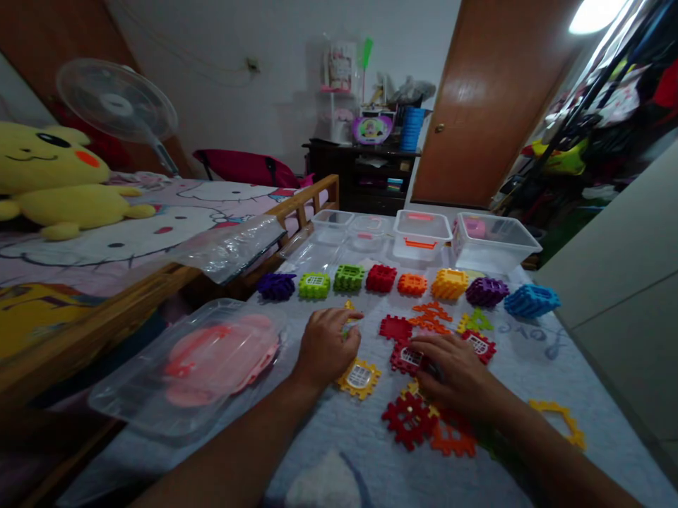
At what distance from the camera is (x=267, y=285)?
0.42 m

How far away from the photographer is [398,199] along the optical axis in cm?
188.4

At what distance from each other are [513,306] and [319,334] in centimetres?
38.2

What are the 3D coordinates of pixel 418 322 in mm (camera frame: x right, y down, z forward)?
(144, 164, 382)

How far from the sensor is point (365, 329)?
1.256 feet

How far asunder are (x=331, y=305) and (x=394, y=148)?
6.184ft

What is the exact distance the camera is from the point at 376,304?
1.408ft

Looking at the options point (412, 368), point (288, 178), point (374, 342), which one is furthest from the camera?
point (288, 178)

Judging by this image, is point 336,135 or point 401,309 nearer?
point 401,309

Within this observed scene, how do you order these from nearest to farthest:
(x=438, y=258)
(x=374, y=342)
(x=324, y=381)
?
(x=324, y=381)
(x=374, y=342)
(x=438, y=258)

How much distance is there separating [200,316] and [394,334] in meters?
0.32

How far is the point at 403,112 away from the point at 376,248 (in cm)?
176.2

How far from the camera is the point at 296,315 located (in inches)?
16.19

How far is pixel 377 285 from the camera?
1.419 ft

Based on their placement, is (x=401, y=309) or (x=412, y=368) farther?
(x=401, y=309)

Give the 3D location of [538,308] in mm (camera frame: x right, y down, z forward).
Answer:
(362, 132, 355)

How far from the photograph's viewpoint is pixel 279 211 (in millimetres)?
656

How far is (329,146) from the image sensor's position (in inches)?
70.45

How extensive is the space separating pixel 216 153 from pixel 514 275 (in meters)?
1.57

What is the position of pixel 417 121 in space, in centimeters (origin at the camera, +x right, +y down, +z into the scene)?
(57.5, -127.8, 150.2)

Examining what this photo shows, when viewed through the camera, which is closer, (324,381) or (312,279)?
(324,381)

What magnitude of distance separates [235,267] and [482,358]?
484mm

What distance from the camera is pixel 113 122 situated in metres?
1.24
